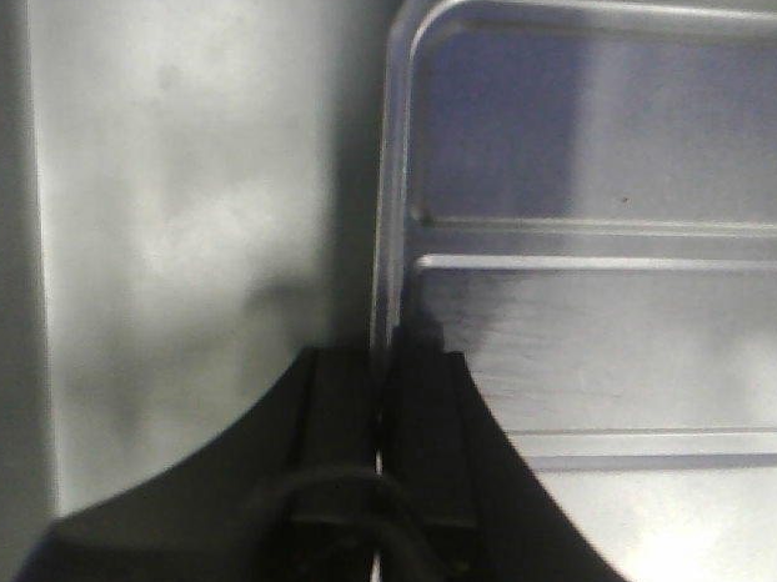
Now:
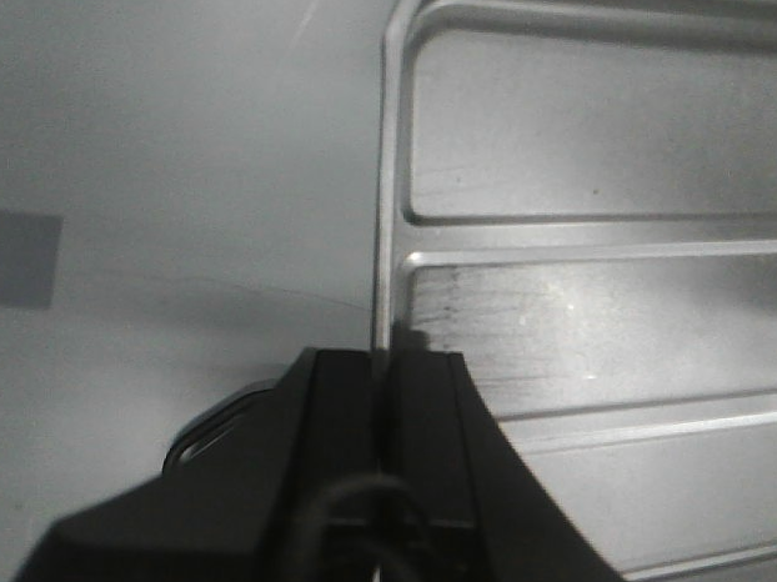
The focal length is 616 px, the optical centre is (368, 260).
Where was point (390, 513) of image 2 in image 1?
on the gripper
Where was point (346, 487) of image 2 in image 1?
on the gripper
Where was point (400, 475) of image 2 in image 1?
on the gripper
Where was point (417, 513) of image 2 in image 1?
on the gripper
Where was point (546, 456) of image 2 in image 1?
[602, 496]
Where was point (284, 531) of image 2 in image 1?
on the gripper
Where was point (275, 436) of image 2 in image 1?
on the gripper
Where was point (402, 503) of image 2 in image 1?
on the gripper
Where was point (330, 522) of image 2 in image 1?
on the gripper
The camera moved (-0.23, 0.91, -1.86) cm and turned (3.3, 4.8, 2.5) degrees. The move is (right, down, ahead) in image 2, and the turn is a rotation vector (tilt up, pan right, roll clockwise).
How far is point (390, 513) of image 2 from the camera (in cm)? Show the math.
In image 1: it moves with the camera, so can't triangulate
Estimated depth ≈ 7.3 cm
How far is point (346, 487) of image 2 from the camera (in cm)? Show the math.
In image 1: it moves with the camera, so can't triangulate
Estimated depth ≈ 7.8 cm
